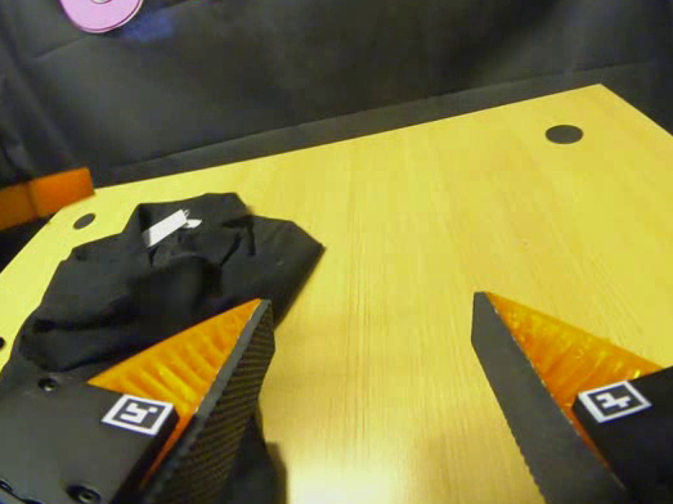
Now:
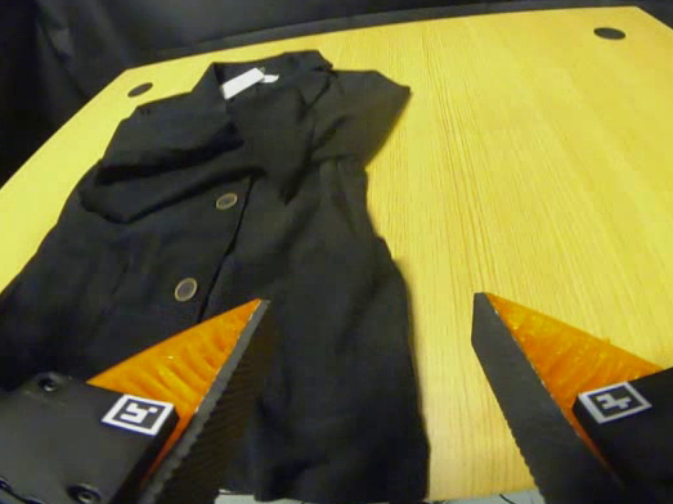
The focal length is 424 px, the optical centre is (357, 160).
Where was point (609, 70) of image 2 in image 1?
[559, 192]
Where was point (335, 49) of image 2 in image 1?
[262, 181]
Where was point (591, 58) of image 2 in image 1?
[539, 177]
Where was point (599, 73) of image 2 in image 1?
[546, 200]
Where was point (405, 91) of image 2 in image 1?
[317, 250]
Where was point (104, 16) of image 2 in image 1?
[55, 129]
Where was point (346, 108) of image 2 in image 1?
[251, 277]
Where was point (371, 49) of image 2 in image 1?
[298, 181]
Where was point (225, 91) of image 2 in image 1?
[150, 238]
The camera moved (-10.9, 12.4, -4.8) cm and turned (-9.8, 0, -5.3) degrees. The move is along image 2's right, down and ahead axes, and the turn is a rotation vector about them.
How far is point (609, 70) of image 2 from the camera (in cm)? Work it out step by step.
Match in image 1: (559, 192)
Lens distortion: too large to triangulate
Estimated depth ~ 46.8 cm
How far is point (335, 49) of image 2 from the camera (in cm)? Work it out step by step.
Match in image 1: (262, 181)
Lens distortion: too large to triangulate
Estimated depth ~ 69.3 cm
